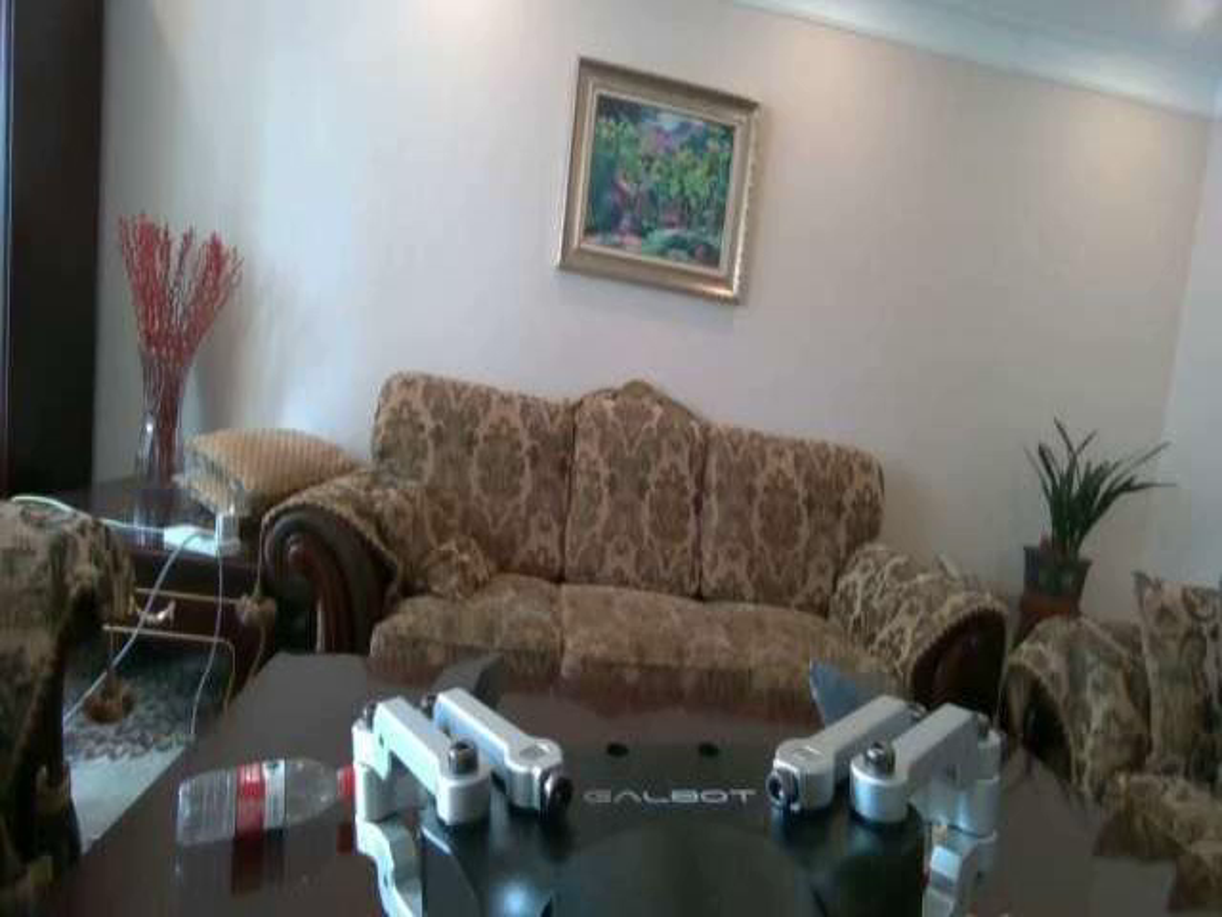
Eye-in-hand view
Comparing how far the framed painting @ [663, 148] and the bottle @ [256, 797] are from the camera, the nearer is the bottle.
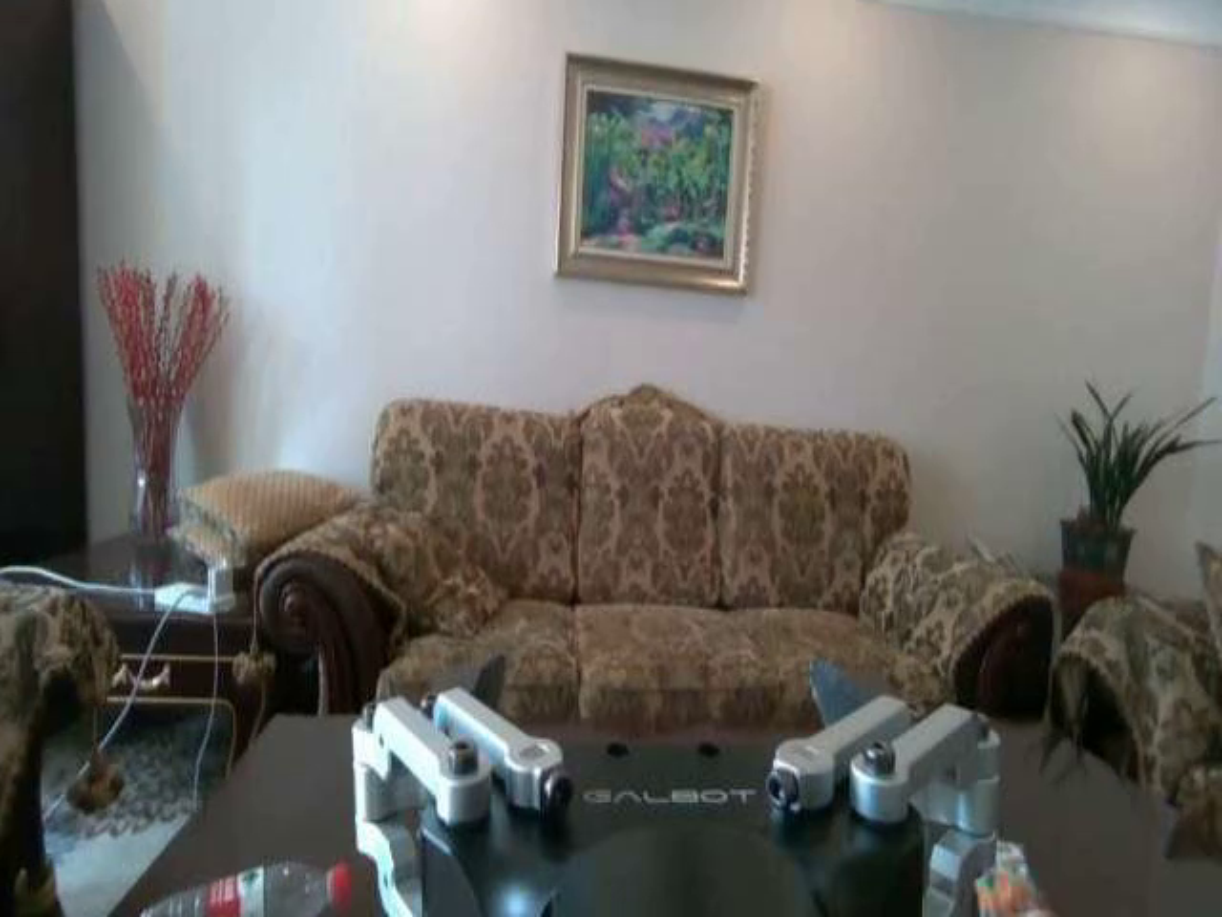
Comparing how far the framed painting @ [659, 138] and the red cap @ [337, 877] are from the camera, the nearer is the red cap.
